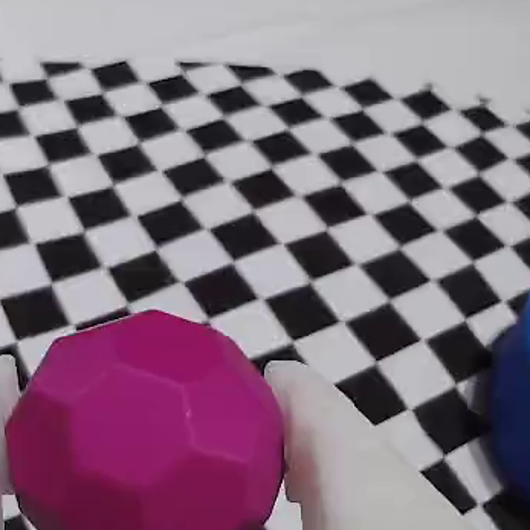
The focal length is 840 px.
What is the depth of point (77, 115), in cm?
35.6
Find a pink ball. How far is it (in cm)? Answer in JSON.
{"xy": [144, 429], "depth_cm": 9.8}
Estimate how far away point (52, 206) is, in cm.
31.3
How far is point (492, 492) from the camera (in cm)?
22.9
